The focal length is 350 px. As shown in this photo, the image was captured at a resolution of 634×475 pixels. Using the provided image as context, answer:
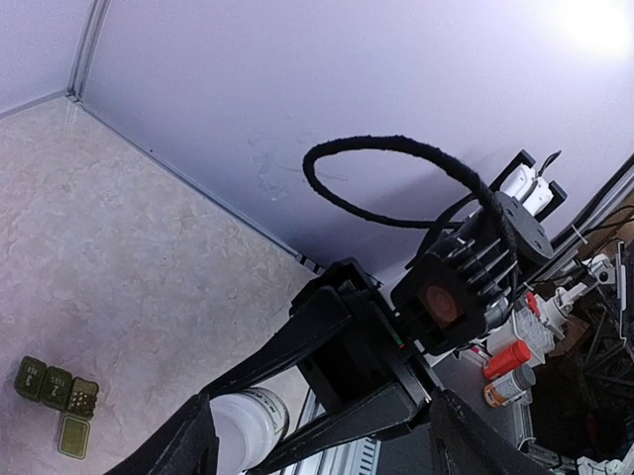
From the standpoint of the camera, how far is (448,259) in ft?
0.35

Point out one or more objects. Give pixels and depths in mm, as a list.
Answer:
- white bottle (246,424): 110 mm

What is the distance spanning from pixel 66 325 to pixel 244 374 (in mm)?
320

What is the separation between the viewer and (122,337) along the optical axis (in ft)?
1.17

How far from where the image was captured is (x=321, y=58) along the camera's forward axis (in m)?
0.52

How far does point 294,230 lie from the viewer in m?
0.70

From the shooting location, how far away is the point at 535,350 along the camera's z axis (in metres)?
0.69

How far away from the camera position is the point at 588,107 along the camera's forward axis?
0.43m

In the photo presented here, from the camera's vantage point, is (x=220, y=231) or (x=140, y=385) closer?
(x=140, y=385)

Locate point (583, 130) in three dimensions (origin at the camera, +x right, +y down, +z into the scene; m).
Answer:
(0.451, -0.183, 0.454)

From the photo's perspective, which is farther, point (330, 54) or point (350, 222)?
point (350, 222)

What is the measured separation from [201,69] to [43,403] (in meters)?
0.57

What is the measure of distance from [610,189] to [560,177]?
0.365ft

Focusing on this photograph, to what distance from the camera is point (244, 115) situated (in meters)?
0.60

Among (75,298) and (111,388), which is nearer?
(111,388)

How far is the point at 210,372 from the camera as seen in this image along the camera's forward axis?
1.287 feet

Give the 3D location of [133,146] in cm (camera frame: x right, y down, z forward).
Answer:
(-35.1, -17.3, 58.6)

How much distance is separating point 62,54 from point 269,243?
23.56 inches
